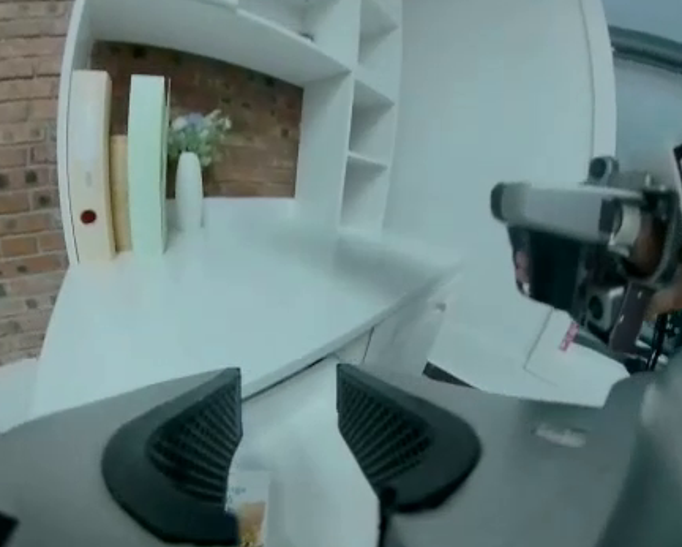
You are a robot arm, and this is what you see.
Prompt: Tell me the distance from the viewpoint to the spot at pixel <341, 356>. Reply in plain English.
Response: Approximately 41.8 centimeters.

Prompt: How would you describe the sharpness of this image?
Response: Soft and somewhat blurry.

Prompt: How far off is the spot at pixel <479, 182> from the vase at <188, 188>? Reply in plain English.
Response: That's roughly 112.2 centimeters.

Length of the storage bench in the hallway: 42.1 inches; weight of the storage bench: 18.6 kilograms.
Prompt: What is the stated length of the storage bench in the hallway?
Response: The stated length of the storage bench is 42.1 inches.

Prompt: I'd like to know which is nearer the camera: the spot at pixel <385, 266> or the spot at pixel <479, 182>. Reply in plain English.
Response: The spot at pixel <385, 266> is the nearer one.

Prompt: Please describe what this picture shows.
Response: The picture shows a white desk with built-in shelving against a brick wall, holding upright binders and a white vase of flowers, with gripper fingers in the foreground and a mechanical device on the right.

Prompt: Am I right that the vase at <188, 188> is closer to the camera than the spot at pixel <130, 271>, or not? Answer yes or no.
Response: no

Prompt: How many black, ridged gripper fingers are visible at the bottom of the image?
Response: Two black, ridged gripper fingers are visible.

